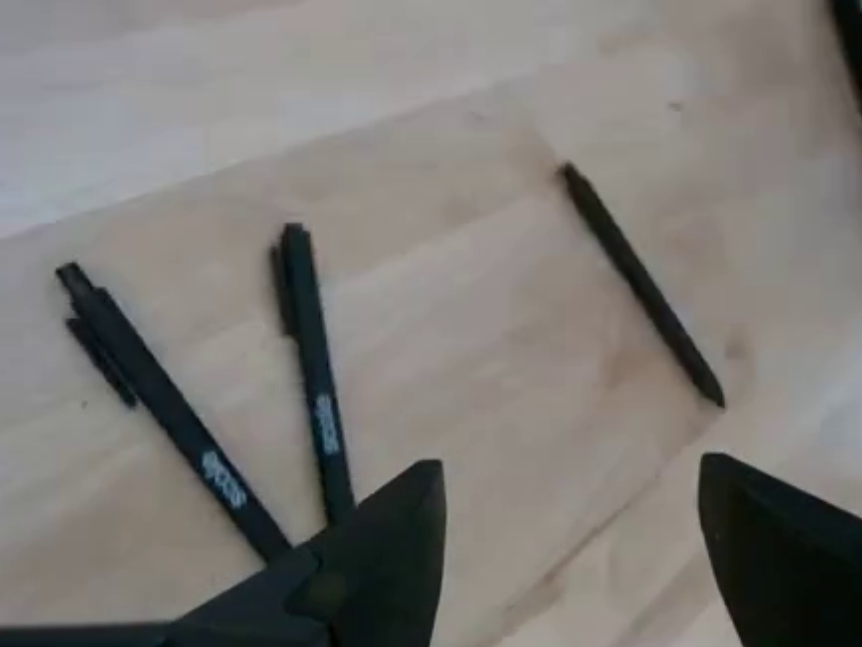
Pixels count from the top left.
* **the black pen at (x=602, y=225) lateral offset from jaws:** right: 1.3 inches
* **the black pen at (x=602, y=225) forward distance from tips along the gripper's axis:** 7.9 inches
